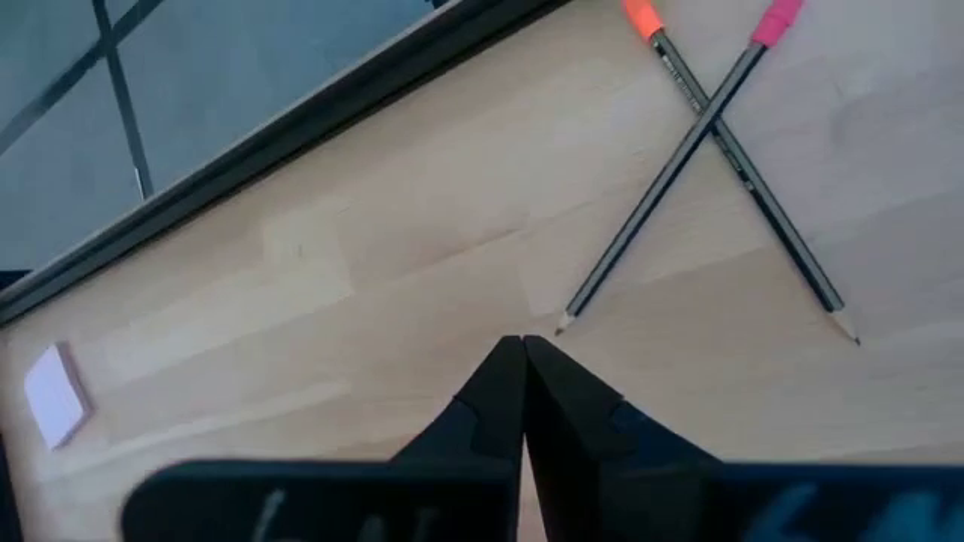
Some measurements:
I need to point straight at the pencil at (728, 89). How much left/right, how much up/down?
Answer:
9.7 centimetres to the right, 5.5 centimetres up.
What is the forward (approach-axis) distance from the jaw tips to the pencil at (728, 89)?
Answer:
12.7 centimetres.
